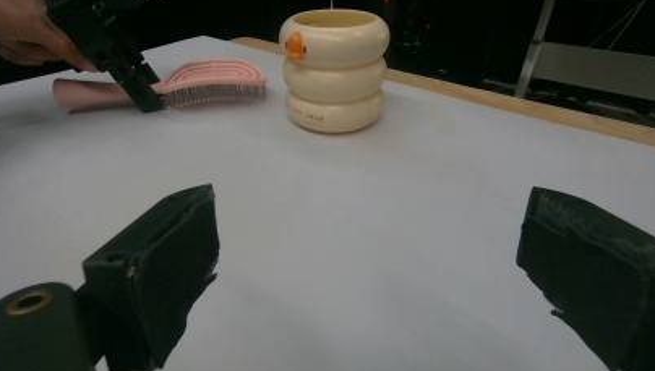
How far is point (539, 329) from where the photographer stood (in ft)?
0.592

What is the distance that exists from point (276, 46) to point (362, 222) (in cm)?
53.3

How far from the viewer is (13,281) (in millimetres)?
213

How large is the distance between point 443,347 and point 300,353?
0.071 metres

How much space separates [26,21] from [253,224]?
0.283 meters

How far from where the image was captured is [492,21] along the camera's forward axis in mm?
1494

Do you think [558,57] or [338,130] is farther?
[558,57]

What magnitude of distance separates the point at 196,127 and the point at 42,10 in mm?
161

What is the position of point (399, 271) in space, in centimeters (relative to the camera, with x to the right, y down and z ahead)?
(4.4, 5.2, 21.3)

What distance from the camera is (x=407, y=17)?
1.677m

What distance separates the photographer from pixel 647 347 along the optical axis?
0.192ft

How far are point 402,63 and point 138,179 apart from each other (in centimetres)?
169.1

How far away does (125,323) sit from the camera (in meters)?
0.061

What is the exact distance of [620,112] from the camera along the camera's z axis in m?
1.676

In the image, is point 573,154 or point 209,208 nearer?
point 209,208

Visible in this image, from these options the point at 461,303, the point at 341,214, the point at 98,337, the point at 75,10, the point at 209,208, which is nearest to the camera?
the point at 98,337

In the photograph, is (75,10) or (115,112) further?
(115,112)

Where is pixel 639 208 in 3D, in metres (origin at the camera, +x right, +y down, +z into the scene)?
(0.227, 0.017, 0.252)

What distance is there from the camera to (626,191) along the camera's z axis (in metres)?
0.267

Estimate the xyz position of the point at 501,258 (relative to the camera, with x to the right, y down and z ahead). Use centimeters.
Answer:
(10.9, 4.6, 21.8)

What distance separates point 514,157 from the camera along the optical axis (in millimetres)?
309

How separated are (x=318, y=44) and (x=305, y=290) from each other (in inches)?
7.86

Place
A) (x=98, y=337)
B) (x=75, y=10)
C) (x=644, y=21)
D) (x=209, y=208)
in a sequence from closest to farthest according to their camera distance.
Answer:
1. (x=98, y=337)
2. (x=209, y=208)
3. (x=75, y=10)
4. (x=644, y=21)
